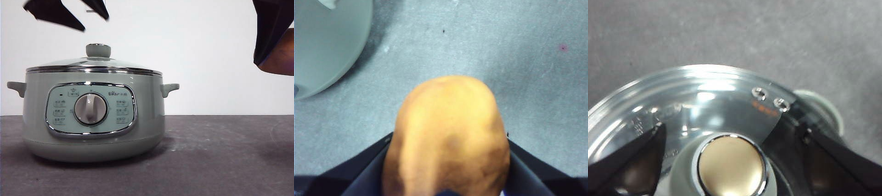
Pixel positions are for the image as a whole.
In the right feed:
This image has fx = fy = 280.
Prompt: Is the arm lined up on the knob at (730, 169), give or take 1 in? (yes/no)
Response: No

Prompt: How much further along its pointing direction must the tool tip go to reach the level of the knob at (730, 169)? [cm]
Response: Approx. 1.7 cm

